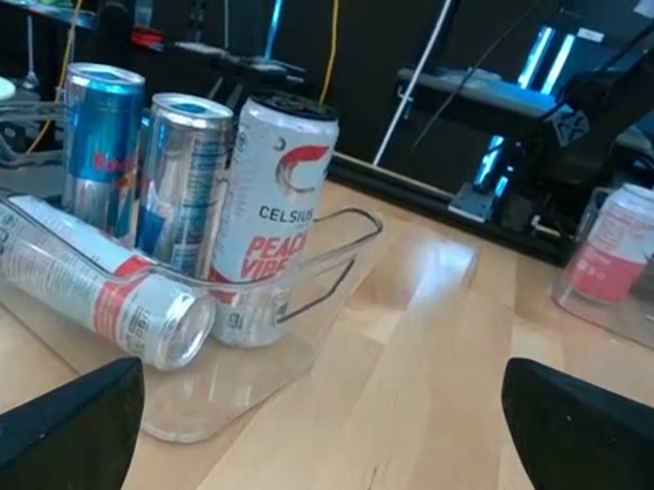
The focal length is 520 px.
**Question:** Right or left: which way to slide the gripper toward the white can at (147, 313)? Format: JSON
**Answer:** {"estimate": "left"}

**Question:** How far off is the white can at (147, 313) from whoever took this picture (millimetres)? A rough figure will do. Format: JSON
**Answer:** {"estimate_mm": 287}

